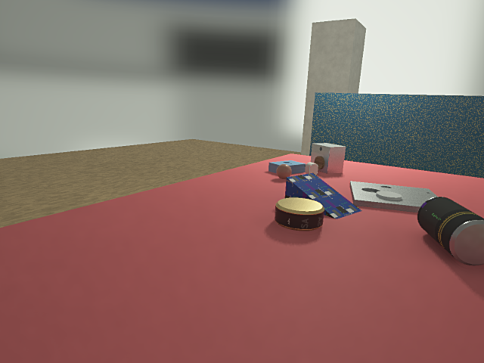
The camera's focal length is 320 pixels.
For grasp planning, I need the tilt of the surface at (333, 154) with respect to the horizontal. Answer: 90 degrees
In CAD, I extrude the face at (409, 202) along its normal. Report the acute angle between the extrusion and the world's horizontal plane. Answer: 89 degrees
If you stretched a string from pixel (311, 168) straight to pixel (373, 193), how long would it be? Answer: 9.4 inches
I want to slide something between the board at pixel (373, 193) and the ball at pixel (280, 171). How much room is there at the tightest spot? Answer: 6.2 inches
